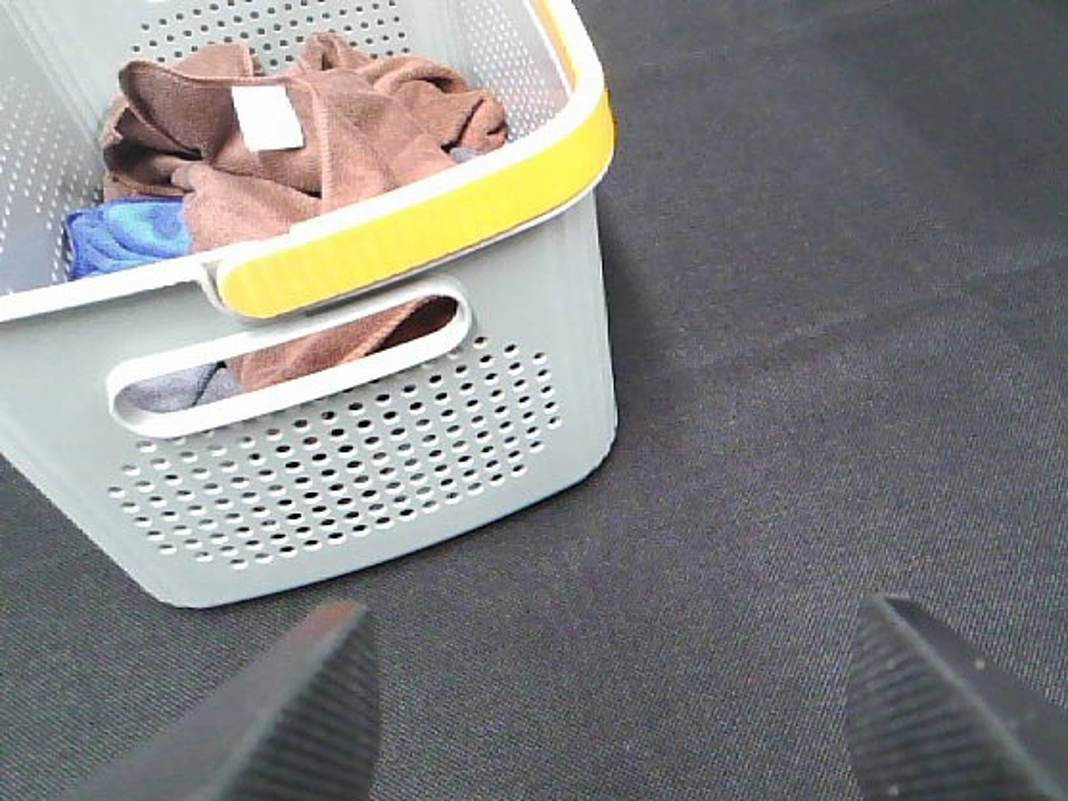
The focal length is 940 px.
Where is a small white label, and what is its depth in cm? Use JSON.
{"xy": [271, 119], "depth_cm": 46.8}
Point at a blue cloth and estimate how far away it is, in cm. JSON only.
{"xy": [125, 234], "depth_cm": 48.1}
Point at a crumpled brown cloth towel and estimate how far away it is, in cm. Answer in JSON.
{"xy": [328, 125], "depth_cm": 46.4}
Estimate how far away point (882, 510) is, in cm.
42.4
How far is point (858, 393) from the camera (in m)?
0.470
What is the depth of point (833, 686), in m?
0.372
